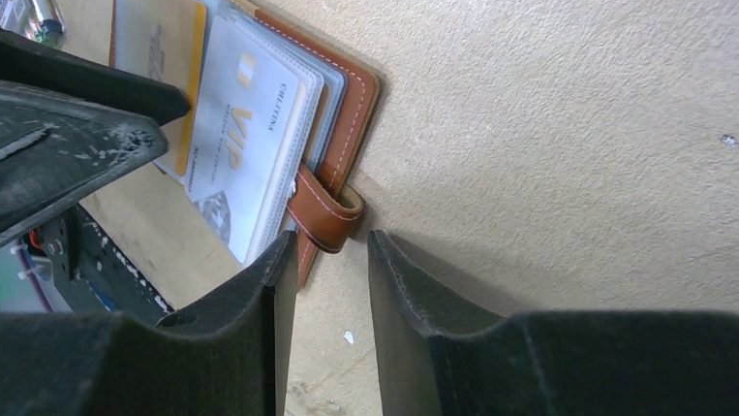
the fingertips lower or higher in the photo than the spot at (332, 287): Higher
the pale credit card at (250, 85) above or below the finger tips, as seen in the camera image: Above
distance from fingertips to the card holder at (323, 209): 1 cm
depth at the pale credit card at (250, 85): 15 cm
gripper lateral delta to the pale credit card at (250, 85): Left by 3 cm
